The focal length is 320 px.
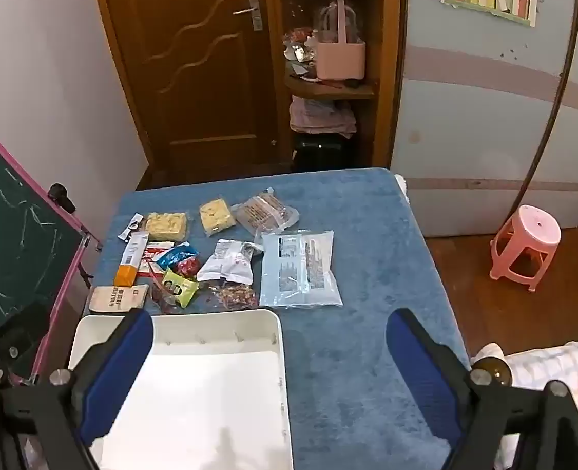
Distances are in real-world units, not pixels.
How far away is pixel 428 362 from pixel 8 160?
966mm

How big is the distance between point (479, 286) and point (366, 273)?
40.86 inches

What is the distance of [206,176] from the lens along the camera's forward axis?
1823 mm

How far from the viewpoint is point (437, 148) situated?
106.1 cm

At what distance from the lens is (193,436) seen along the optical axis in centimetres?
36.4

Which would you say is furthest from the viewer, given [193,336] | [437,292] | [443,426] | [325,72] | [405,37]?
[325,72]

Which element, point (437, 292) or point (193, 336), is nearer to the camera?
point (193, 336)

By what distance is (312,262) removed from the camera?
527 mm

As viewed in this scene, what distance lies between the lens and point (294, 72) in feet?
3.621

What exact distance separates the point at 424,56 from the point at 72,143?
4.627ft

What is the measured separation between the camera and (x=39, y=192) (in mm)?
672

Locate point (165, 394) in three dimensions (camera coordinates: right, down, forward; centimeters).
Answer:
(-18.4, 24.4, 40.6)

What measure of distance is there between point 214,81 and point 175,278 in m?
1.325

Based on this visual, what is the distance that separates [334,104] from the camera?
1.344m

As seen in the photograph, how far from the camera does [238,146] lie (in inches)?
70.77

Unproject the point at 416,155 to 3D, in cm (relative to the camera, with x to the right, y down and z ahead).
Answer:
(48.2, -29.3, 109.0)

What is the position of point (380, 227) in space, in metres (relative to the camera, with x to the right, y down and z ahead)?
(0.182, -0.014, 0.608)

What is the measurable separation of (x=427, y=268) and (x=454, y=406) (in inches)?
20.16

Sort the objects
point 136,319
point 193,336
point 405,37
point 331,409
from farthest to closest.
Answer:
point 405,37
point 193,336
point 331,409
point 136,319

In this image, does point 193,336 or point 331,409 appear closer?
point 331,409

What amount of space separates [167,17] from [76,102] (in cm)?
61.2

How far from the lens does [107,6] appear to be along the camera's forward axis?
3.528 feet
